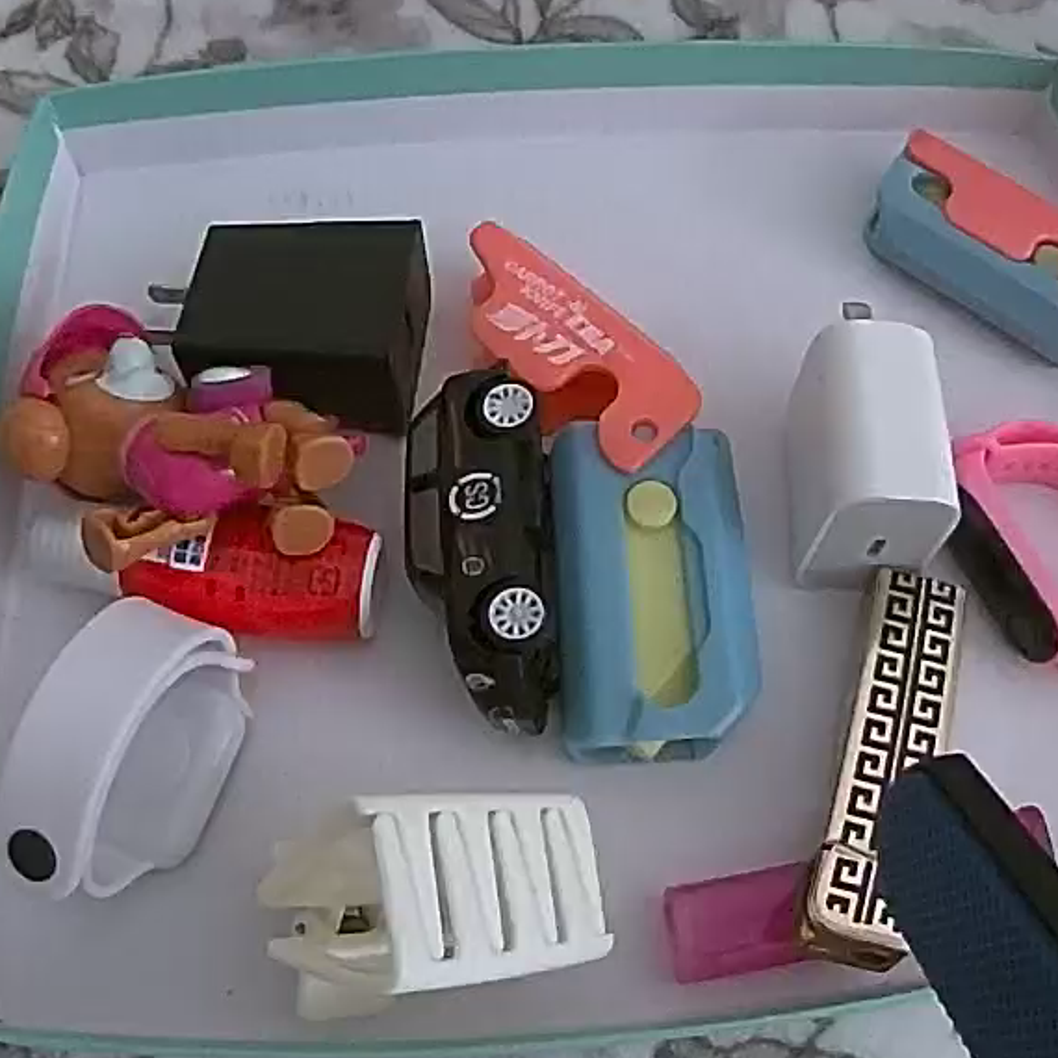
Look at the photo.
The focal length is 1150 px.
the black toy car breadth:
0.028m
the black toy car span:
0.069m
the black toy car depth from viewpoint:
0.223m
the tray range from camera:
0.295m
